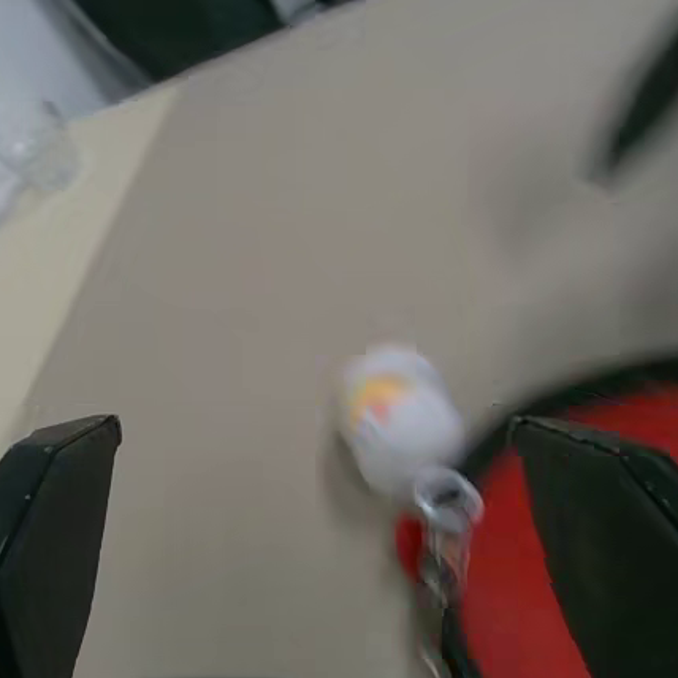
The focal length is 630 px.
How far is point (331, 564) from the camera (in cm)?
25.7
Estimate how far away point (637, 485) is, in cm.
7.2
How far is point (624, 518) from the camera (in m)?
0.073
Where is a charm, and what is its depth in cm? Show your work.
Pixel: (396, 418)
Edge pixels: (347, 445), (449, 394)
Apparent span = sqrt((449 - 347)**2 + (445 - 394)**2) = 114 px
Real span ~ 4.6 cm
Depth = focal length * real span / apparent span = 630 * 4.6 / 114 = 25.4 cm
